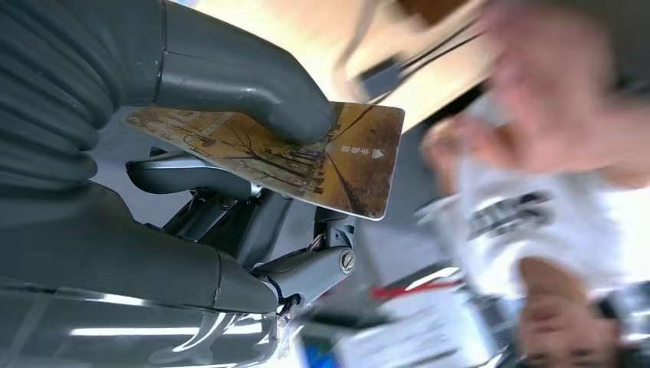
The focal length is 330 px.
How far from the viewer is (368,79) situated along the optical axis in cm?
47.4

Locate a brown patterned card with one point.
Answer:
(306, 152)
